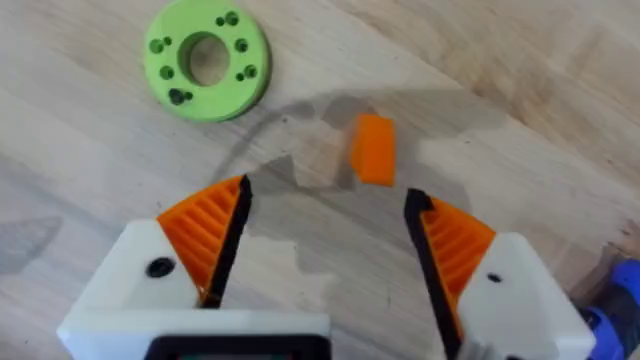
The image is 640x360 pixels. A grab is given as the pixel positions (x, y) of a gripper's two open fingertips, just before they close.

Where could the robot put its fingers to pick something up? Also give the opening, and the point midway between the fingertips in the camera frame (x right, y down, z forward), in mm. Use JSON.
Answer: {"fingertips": [[343, 141], [407, 152]], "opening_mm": 42, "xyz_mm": [33, -18, 235]}

